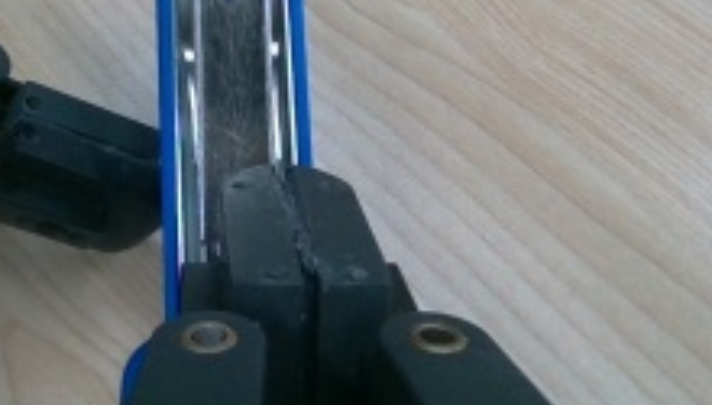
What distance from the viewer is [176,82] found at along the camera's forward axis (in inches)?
3.89

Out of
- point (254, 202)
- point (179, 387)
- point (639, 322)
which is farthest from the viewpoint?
point (639, 322)

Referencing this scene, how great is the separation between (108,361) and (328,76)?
88 mm

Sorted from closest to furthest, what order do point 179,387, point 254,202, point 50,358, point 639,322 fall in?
point 179,387 < point 254,202 < point 50,358 < point 639,322

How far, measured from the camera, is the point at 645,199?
178 mm

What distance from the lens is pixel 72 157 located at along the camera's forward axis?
115 millimetres

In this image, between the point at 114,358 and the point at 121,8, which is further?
the point at 121,8

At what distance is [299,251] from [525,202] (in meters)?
0.102

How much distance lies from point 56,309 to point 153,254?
24mm

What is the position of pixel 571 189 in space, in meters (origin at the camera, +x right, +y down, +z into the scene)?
(0.049, -0.003, 0.176)

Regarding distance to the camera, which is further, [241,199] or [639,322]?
[639,322]

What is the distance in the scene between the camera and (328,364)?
3.01 inches

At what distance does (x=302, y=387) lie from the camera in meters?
0.079

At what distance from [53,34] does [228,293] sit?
128mm

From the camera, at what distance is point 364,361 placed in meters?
0.076

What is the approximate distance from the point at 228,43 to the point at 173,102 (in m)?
0.012

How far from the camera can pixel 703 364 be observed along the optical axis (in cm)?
16.3

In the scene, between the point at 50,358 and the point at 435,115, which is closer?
the point at 50,358

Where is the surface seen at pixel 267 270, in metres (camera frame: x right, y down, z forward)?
(-0.010, 0.007, 0.077)

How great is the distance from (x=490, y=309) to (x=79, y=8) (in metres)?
0.128

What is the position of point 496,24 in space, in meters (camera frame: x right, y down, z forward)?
(0.036, -0.047, 0.195)

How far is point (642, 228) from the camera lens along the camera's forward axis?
17.5cm

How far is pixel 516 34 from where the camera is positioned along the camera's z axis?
0.637ft
